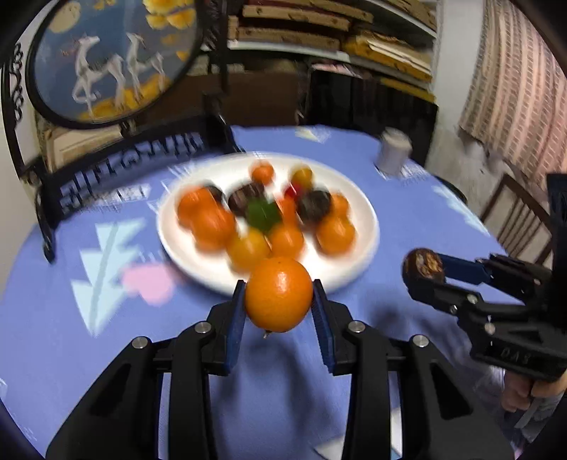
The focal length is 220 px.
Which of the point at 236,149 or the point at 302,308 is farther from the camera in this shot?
the point at 236,149

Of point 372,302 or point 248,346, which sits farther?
point 372,302

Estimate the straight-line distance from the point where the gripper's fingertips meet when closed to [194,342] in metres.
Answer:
0.070

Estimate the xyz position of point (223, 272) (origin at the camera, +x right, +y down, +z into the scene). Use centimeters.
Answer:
(-5.4, 3.9, 19.9)

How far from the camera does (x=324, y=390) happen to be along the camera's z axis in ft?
0.442

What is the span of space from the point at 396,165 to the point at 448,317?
1.054 feet

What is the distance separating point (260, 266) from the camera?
113 mm

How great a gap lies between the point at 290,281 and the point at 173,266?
0.515 ft

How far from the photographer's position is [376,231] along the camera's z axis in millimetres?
223

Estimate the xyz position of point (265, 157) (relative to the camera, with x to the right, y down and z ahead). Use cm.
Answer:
(-2.5, -11.8, 33.7)

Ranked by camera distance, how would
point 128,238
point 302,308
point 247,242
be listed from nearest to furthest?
point 302,308
point 247,242
point 128,238

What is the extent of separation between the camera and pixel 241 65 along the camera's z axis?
842 millimetres

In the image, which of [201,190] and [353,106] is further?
[353,106]

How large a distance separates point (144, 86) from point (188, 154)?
164 mm

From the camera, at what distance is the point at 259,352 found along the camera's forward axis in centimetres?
15.6

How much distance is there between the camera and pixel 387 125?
3.479 ft

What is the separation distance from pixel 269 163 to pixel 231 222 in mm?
168

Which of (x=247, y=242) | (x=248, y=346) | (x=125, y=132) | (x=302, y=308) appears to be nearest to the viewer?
(x=302, y=308)

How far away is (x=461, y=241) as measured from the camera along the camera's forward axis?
0.273m

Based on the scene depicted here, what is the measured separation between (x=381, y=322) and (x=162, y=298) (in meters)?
0.211

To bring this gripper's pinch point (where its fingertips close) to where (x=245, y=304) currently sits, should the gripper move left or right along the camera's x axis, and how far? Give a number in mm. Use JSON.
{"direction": "left", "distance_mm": 18}

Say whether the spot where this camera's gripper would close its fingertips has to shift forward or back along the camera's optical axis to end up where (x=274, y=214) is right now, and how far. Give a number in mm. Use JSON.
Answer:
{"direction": "forward", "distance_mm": 87}

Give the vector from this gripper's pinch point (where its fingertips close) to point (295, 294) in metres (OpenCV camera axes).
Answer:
(0.007, -0.004, -0.027)

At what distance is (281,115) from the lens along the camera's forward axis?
40.01 inches

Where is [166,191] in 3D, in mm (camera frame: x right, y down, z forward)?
(-180, -62, 304)

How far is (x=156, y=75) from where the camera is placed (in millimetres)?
234

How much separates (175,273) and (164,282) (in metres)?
0.015
